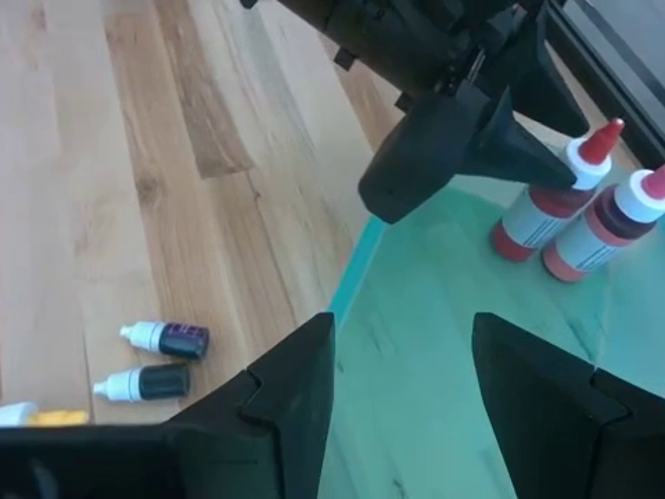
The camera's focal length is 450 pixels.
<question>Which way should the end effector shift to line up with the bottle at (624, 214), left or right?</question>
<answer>right</answer>
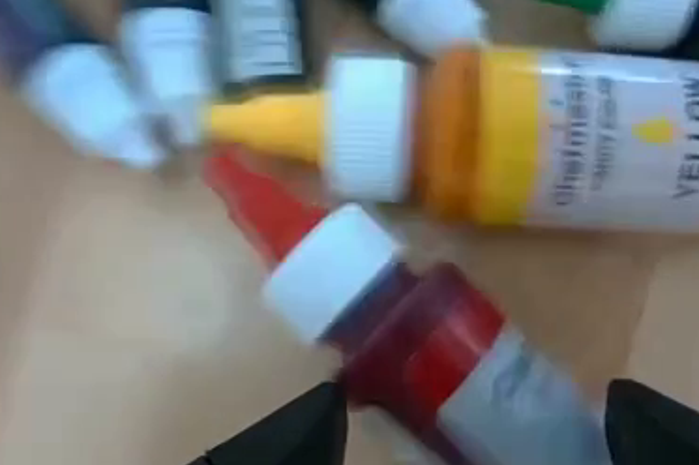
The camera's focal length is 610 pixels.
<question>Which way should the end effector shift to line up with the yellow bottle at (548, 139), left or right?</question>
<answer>right</answer>
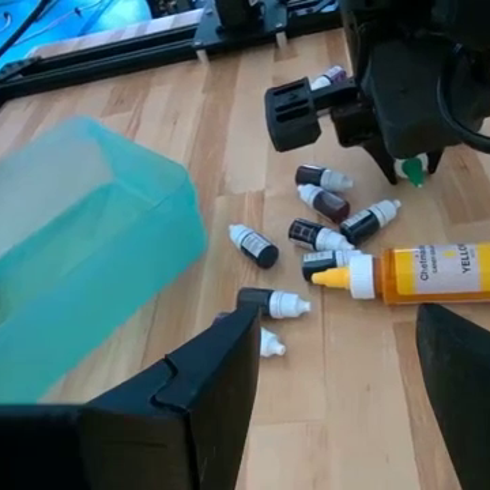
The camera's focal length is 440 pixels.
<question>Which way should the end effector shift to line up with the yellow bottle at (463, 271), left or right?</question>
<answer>right</answer>
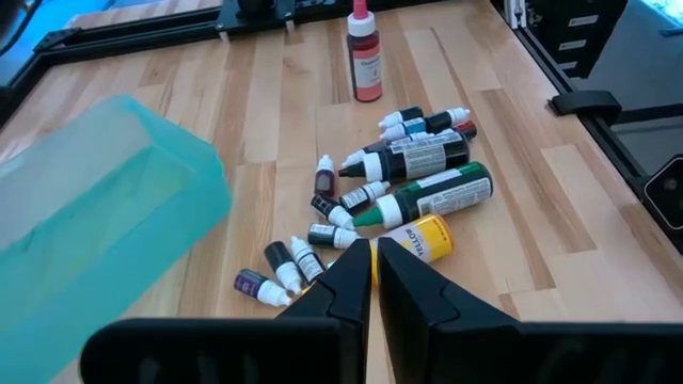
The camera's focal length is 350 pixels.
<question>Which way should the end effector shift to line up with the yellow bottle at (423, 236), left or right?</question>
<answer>right</answer>
